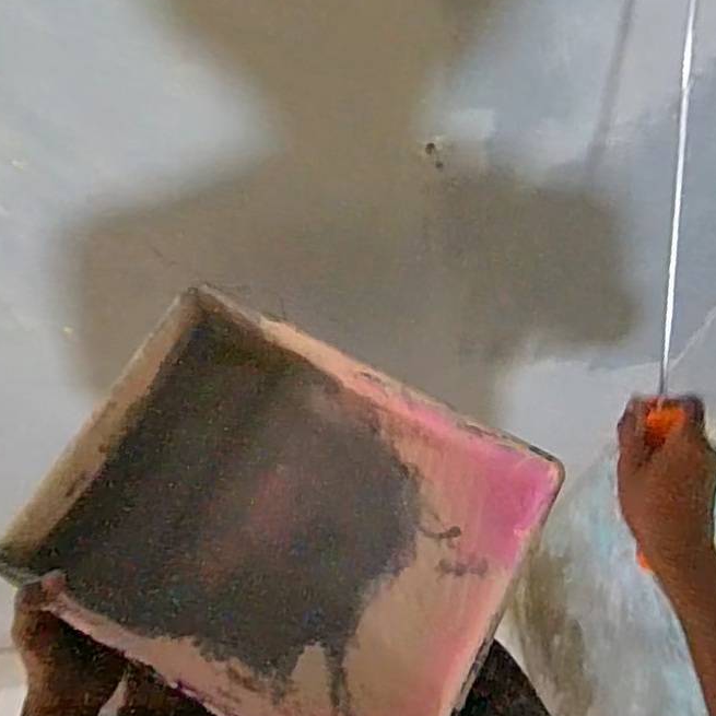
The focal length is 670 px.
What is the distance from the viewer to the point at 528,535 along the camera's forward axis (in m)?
0.502

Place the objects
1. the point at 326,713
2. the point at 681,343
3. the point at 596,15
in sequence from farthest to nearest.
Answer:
the point at 681,343 > the point at 596,15 > the point at 326,713

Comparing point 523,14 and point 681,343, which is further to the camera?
point 681,343

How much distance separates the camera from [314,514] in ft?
1.861

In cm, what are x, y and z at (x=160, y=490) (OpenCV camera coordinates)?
(-16.7, 11.2, 56.5)

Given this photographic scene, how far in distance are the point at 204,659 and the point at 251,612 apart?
0.048 metres

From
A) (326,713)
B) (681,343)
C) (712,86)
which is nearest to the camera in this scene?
(326,713)

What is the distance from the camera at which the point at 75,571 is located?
1.686 ft

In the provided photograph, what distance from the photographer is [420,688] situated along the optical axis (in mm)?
488

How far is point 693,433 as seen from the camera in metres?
0.454

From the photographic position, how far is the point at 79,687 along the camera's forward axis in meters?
0.505

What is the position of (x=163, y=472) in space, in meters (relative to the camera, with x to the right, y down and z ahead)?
(-0.166, 0.098, 0.570)

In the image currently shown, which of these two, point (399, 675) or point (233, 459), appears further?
point (233, 459)

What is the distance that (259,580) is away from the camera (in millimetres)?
544

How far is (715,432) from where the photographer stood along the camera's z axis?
3.287 ft

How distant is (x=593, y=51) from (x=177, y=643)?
1.912 ft

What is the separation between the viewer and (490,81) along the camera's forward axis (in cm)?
56.9

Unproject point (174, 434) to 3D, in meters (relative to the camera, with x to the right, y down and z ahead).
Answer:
(-0.159, 0.067, 0.582)

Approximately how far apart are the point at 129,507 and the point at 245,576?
111 mm

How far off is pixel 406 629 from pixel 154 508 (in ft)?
0.750

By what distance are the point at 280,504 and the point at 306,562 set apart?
0.055m

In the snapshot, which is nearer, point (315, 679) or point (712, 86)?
point (315, 679)

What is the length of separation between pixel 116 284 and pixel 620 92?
0.543 metres
